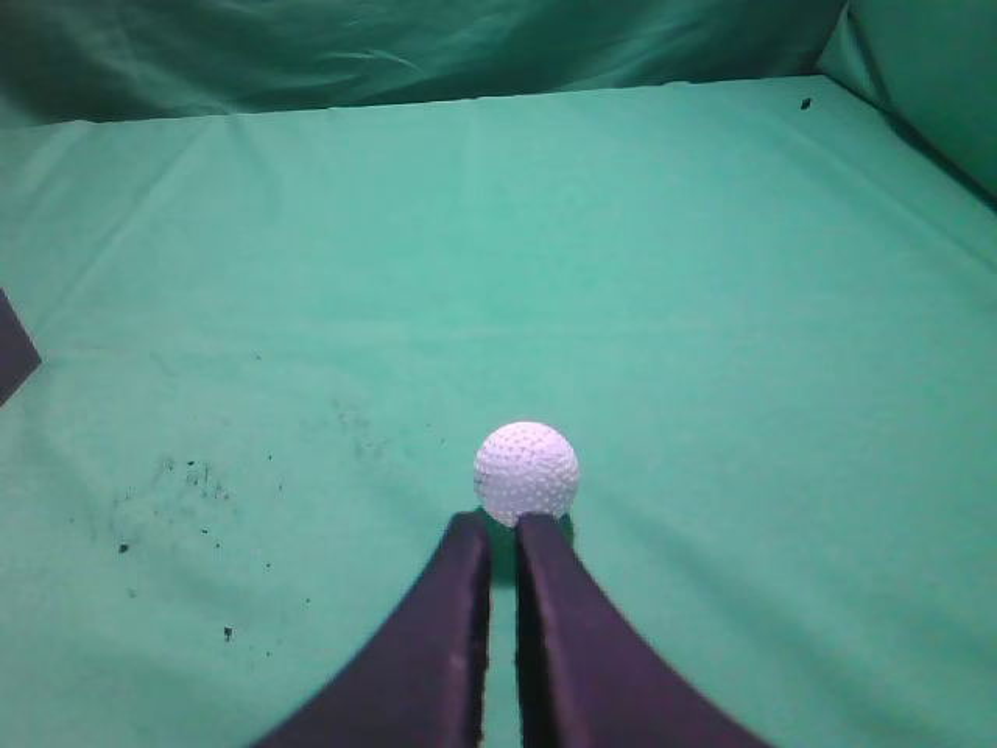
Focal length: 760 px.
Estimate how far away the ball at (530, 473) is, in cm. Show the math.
True size: about 3.8 cm
Endpoints: (474, 473), (578, 473)
Size in the image = 578 - 474 = 104 px
Distance from the camera = focal length * true size / size in the image = 760 * 3.8 / 104 = 27.8 cm
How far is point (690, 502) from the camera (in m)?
0.30
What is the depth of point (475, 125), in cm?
62.1
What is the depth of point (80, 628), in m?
0.28
